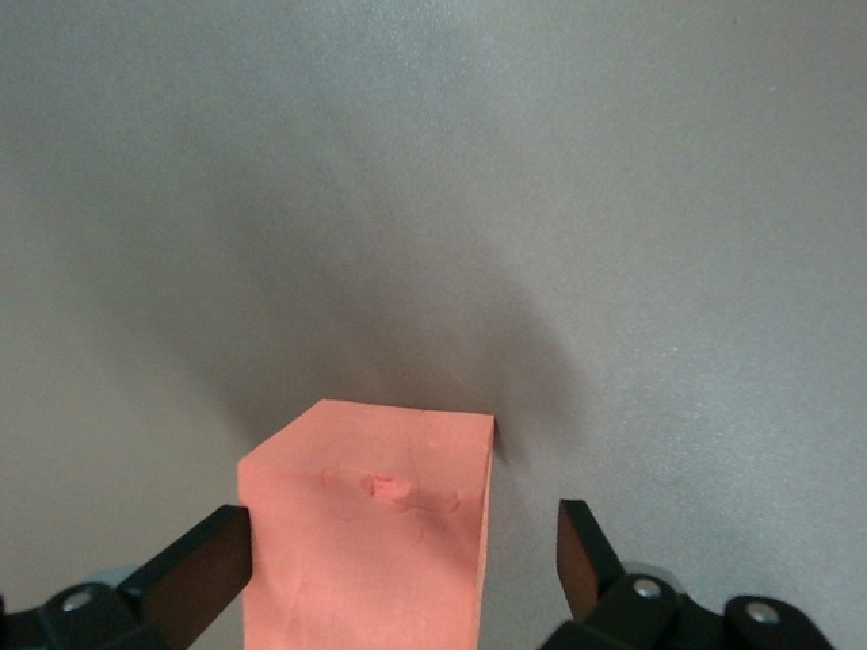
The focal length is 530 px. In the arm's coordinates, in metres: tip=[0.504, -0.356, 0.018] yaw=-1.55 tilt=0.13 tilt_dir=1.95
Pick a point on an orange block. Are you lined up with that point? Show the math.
Orange block: pixel (366, 497)
Going straight down, the gripper lands at: (404, 529)
Gap right in the picture: about -0.004 m
Gap up in the picture: about 0.024 m
Picture right, in the arm's axes = (cos(yaw), sin(yaw)) = (cos(-1.55), sin(-1.55)) = (0.021, -1.000)
Picture up, in the arm's axes = (-sin(yaw), cos(yaw)) = (1.000, 0.021)
Move = gap right * picture right + gap up * picture up = -0.004 * (0.021, -1.000) + 0.024 * (1.000, 0.021) = (0.024, 0.005) m
Goal = tip + move = (0.504, -0.356) + (0.024, 0.005) = (0.528, -0.351) m
Length of the move = sqrt(0.024^2 + 0.005^2) = 0.025 m
Lined up (within 0.02 m)? 0.025 >= 0.02, so no
